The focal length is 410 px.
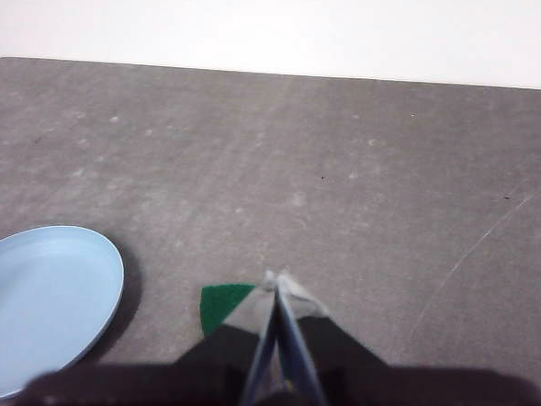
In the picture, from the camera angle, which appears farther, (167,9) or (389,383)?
(167,9)

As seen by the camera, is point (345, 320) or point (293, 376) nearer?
point (293, 376)

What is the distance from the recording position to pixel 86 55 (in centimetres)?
87.1

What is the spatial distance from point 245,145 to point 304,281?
26.1 centimetres

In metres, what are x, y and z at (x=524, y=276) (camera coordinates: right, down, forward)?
(0.257, 0.074, 0.416)

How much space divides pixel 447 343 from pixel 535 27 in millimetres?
525

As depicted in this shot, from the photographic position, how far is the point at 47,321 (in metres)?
0.409

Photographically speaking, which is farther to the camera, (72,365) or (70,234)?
(70,234)

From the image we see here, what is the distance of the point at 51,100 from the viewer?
2.489 ft

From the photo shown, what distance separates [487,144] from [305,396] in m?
0.589

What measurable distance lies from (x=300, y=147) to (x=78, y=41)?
556mm

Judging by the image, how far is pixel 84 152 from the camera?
2.063ft

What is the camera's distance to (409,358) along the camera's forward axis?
36.3 centimetres

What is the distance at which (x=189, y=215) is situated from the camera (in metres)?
0.516

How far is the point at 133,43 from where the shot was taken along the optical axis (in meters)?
0.824

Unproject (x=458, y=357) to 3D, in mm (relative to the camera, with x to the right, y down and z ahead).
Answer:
(164, 135, 360)

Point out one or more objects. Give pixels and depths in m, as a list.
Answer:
- plate (40, 302): 0.426 m
- sponge (221, 304): 0.379 m

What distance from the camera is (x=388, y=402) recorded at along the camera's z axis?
0.172 feet
